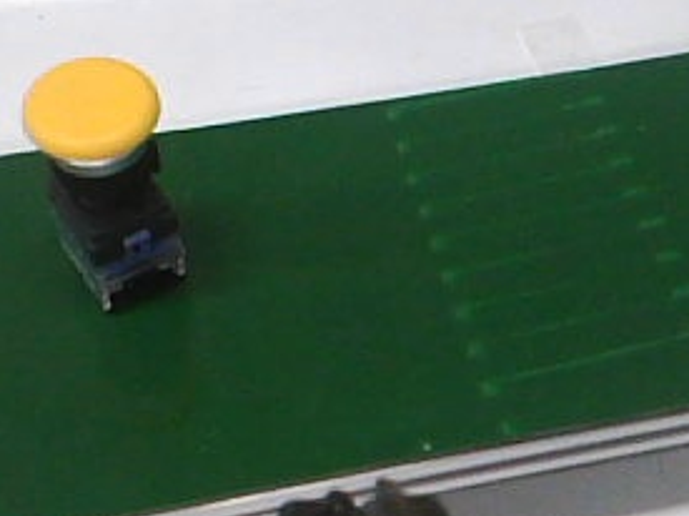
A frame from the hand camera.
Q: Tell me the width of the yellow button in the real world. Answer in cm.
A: 3.6 cm
